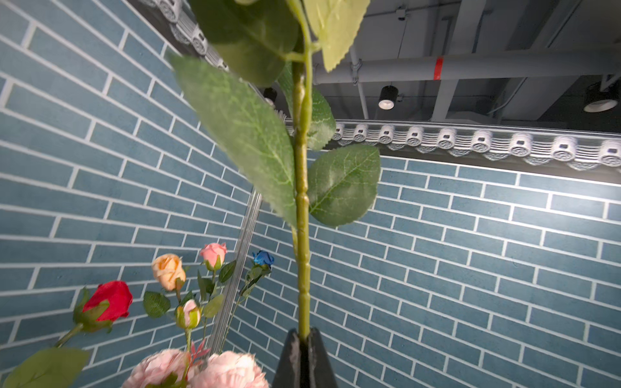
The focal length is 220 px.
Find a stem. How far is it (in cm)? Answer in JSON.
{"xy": [76, 329], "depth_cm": 27.5}
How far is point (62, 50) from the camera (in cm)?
33.4
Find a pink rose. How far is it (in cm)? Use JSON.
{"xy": [214, 251], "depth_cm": 50.1}
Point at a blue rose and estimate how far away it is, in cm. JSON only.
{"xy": [262, 257], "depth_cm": 62.8}
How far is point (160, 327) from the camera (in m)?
0.58
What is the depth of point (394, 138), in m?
0.66
